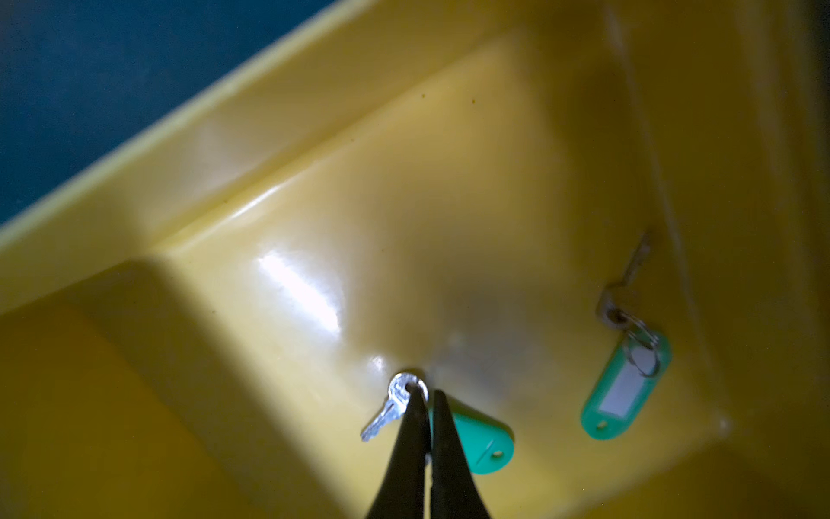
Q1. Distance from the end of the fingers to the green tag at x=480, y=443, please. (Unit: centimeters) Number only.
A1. 4.0

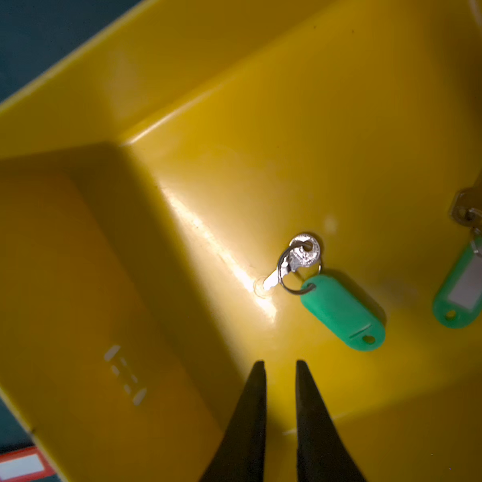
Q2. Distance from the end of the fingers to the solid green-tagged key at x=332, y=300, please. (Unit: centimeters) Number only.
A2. 4.9

